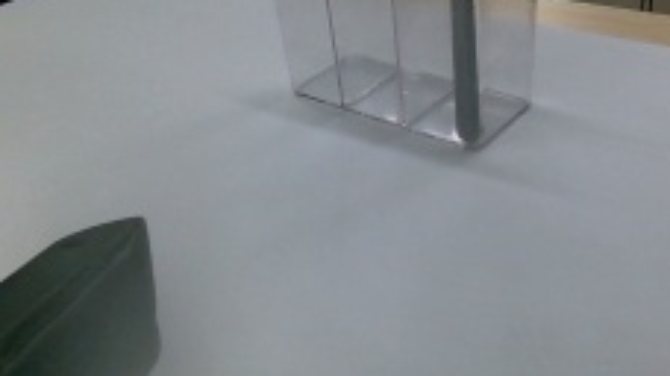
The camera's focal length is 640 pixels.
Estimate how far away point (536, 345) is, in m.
0.209
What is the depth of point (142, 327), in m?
0.083
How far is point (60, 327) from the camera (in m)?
0.067
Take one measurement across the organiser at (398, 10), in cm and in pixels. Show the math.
True span ≈ 13.2 cm
Edges: (275, 1), (534, 15)
Apparent span = √((534 − 275)² + (15 − 1)²) = 259 px
